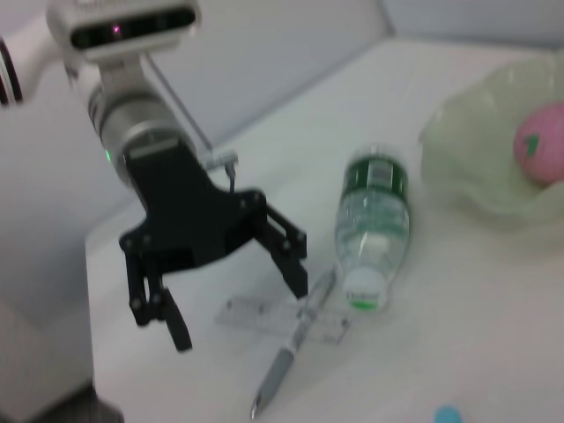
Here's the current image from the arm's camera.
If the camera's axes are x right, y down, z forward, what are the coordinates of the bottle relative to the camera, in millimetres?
(67, 4, 421)

